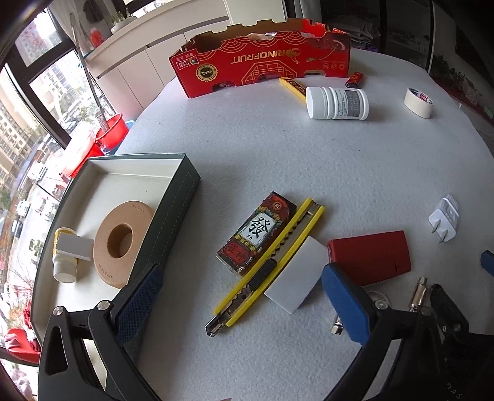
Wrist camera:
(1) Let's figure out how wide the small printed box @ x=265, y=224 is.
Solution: 25 mm
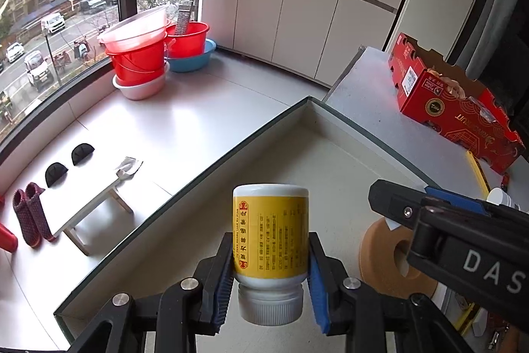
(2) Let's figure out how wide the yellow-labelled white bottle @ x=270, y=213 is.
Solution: 32 mm
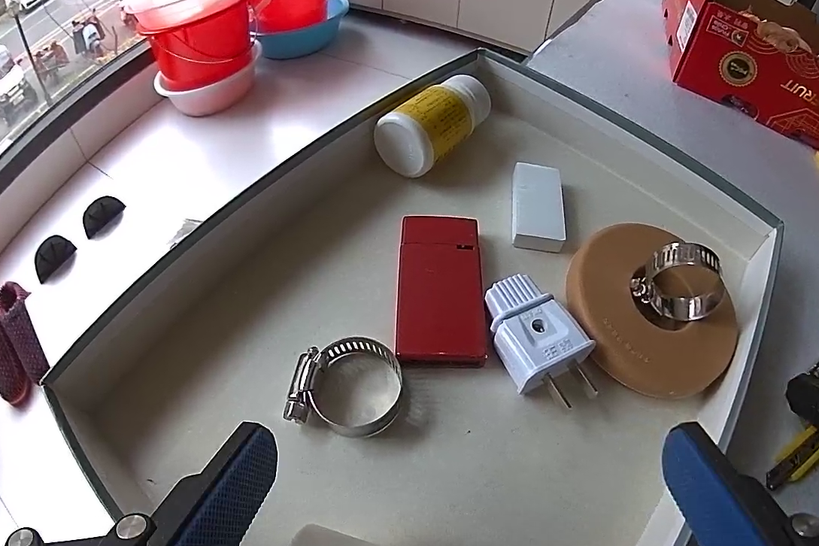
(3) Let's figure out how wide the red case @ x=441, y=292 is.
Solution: 33 mm
